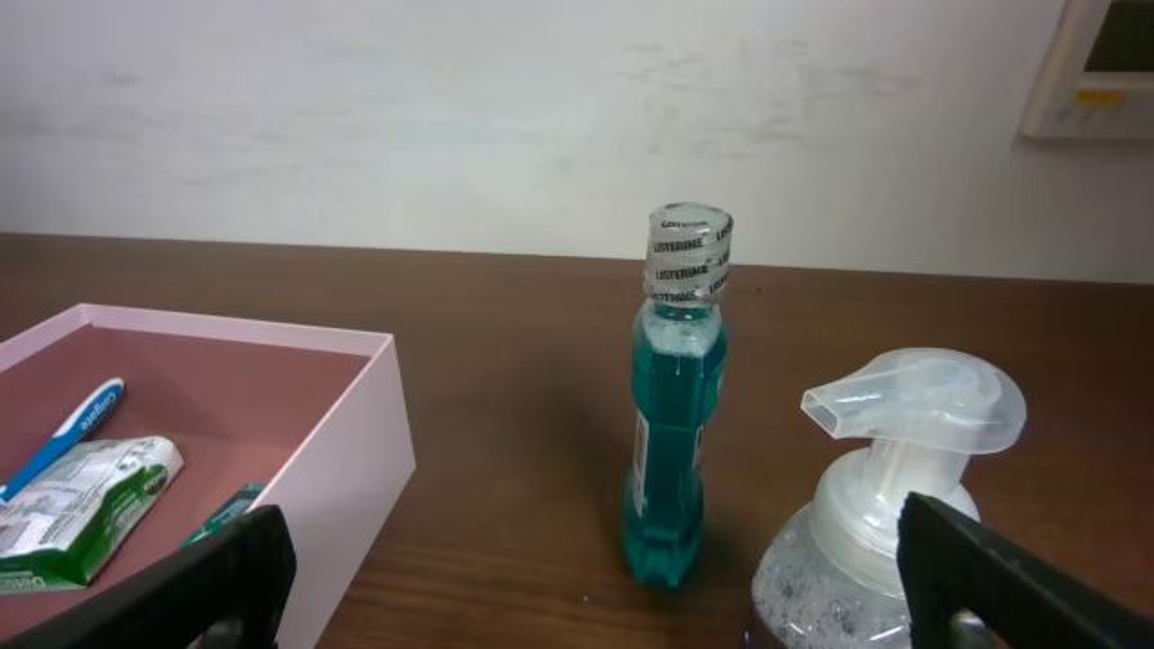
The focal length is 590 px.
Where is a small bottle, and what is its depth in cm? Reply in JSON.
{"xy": [927, 399], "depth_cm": 13.9}
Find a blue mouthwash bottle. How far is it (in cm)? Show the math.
Position in the image: (678, 327)
Opposite edges: (633, 393), (716, 397)
Apparent span = sqrt((716 - 633)^2 + (397 - 393)^2) = 83 px
Physical span ≈ 3.2 cm
Depth = focal length * physical span / apparent span = 590 * 3.2 / 83 = 22.7 cm
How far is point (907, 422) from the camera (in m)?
0.137
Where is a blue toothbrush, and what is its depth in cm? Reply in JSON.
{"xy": [94, 408], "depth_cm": 33.5}
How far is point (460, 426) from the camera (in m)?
0.385
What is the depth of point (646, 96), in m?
0.537
